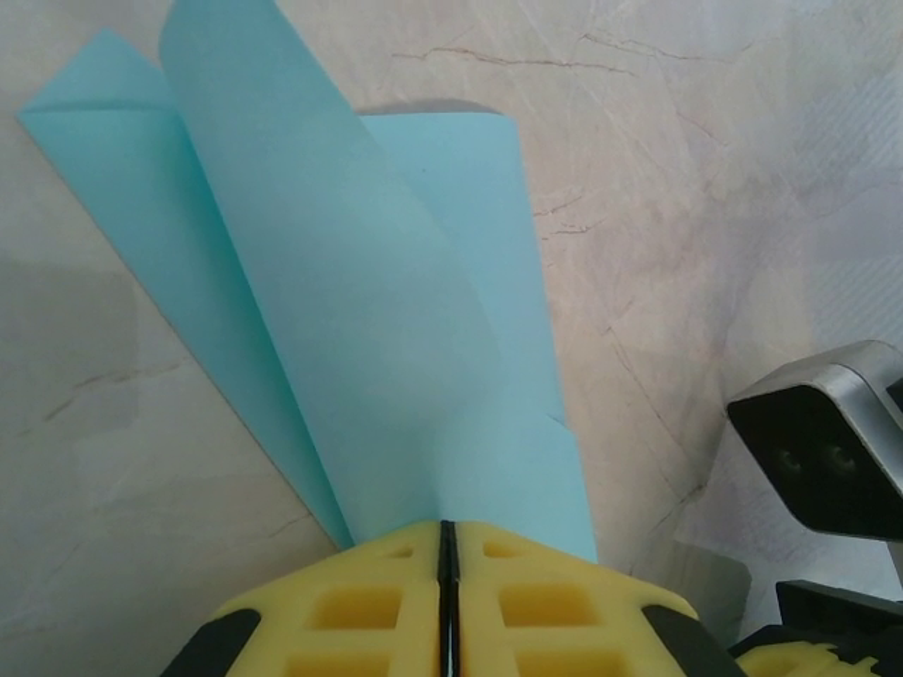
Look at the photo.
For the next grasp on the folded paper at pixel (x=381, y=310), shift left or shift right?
Left
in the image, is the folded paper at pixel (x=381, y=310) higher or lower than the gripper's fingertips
Higher
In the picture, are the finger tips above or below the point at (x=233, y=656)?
Above
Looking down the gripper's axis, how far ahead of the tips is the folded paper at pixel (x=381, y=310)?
Around 1.3 centimetres
